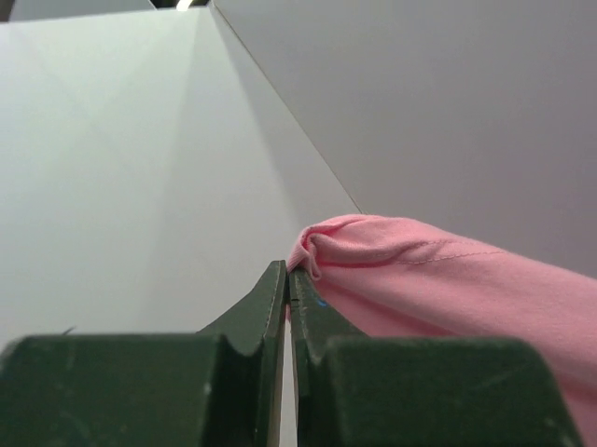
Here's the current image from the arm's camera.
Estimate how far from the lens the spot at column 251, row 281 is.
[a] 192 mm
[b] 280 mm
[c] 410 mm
[c]
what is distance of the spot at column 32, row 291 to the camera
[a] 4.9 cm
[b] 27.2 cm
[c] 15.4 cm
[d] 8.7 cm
[b]
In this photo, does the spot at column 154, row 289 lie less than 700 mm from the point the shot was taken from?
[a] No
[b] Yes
[b]
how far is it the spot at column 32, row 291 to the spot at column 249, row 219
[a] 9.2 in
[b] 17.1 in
[a]
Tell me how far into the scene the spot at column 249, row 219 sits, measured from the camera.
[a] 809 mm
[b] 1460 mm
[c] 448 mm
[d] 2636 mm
[c]
